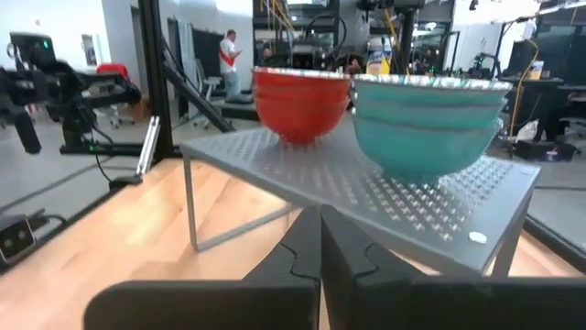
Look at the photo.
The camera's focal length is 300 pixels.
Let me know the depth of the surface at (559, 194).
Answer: about 2.69 metres
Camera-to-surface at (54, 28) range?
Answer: about 4.31 metres
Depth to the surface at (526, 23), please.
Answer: about 4.20 metres
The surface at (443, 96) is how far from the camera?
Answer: about 0.19 metres
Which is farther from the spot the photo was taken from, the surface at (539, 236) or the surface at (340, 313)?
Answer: the surface at (539, 236)
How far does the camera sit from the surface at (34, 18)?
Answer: about 4.18 metres
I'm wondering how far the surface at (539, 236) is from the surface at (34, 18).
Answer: about 5.91 metres
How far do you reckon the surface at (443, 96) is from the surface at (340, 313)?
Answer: about 0.16 metres
